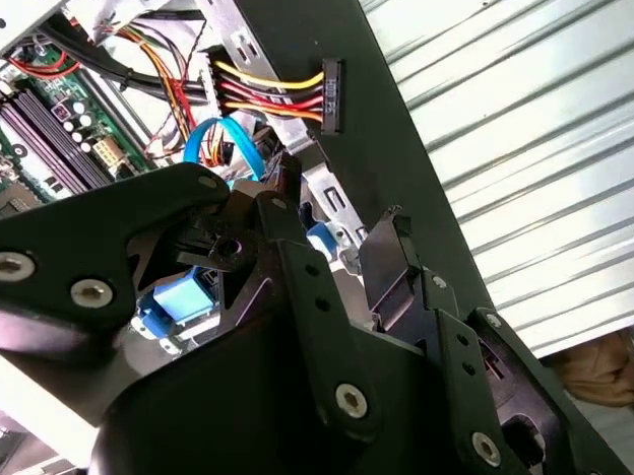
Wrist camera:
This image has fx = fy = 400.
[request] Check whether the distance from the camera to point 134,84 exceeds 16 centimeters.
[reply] yep
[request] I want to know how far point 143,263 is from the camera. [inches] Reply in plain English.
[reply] Point 143,263 is at a depth of 3.5 inches.
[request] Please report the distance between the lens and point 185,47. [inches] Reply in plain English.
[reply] Point 185,47 lies at roughly 11.5 inches from the camera.
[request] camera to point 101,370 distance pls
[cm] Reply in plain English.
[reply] The camera sees point 101,370 at a depth of 6.5 centimeters.
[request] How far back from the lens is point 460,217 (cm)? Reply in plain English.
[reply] Relative to the camera, point 460,217 sits at a depth of 37.6 centimeters.
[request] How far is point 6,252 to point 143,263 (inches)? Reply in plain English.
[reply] The 3D distance between point 6,252 and point 143,263 comes to 1.1 inches.
